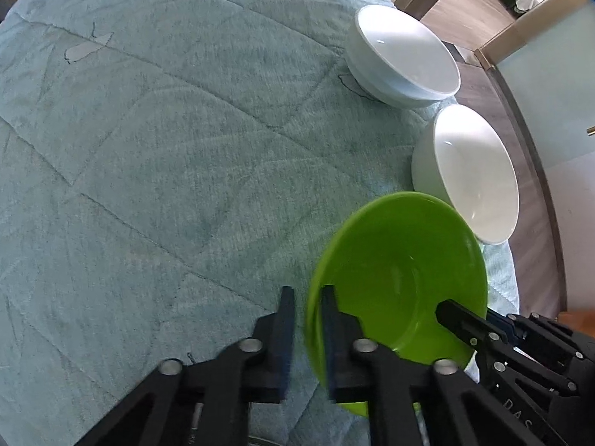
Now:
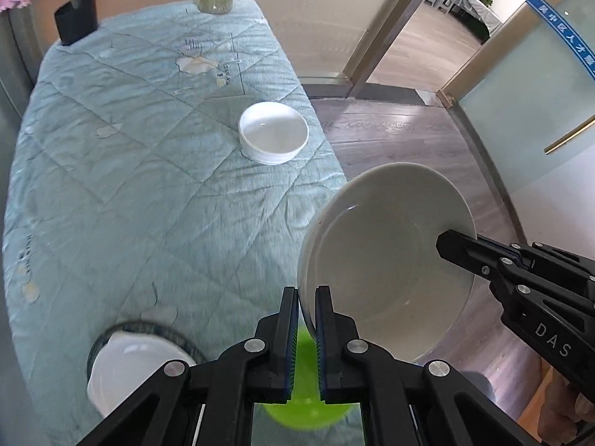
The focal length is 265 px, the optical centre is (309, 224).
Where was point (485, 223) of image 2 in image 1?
[523, 194]
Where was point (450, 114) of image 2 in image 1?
[488, 75]
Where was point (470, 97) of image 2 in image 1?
[508, 63]
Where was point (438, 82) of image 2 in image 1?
[475, 41]
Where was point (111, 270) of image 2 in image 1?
[96, 325]
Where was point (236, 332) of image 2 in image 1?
hidden
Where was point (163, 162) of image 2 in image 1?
[190, 88]
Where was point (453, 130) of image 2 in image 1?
[491, 93]
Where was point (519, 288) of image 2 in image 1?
on the gripper
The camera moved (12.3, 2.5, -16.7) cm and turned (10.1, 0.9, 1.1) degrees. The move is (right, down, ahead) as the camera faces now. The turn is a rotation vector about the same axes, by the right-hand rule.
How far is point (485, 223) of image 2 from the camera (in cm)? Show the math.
Same point in image 1: (523, 194)
Lens distortion: too large to triangulate
Depth ≈ 126.4 cm
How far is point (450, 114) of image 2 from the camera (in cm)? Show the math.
Same point in image 1: (488, 75)
Lens distortion: too large to triangulate
Depth ≈ 151.7 cm
